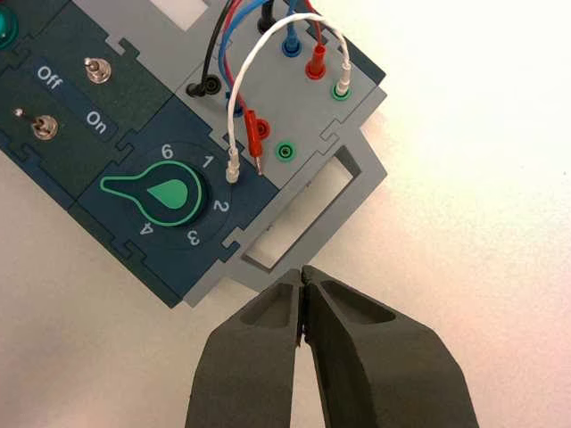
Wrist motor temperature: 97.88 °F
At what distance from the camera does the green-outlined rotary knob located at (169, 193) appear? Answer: 23.9cm.
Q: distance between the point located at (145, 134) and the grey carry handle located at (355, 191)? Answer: 15.0cm.
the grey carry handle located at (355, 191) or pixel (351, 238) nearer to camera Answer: The grey carry handle located at (355, 191).
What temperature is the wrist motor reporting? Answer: 97.88 °F
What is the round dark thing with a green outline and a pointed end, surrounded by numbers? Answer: It is a rotary selector knob.
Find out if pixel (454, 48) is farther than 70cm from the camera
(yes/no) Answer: No.
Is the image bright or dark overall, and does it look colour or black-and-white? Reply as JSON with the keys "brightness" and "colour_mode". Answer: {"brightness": "bright", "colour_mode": "colour"}
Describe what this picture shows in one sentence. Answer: A dark gripper points at a grey and dark blue-green control panel with a rotary knob, toggle switches and coloured cables plugged into sockets, lying on a pale surface.
